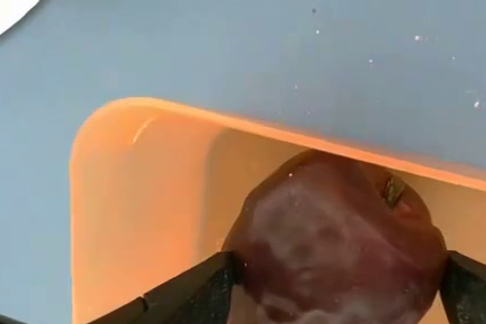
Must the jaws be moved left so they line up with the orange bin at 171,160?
yep

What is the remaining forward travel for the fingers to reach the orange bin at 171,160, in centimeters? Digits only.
5.9

